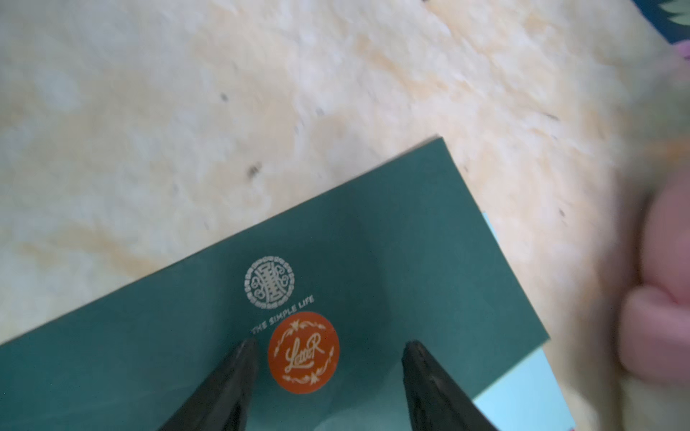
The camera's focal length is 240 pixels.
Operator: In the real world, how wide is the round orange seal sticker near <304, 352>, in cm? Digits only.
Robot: 3
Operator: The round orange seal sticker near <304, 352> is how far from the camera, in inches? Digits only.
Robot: 4
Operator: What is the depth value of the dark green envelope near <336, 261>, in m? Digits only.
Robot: 0.10
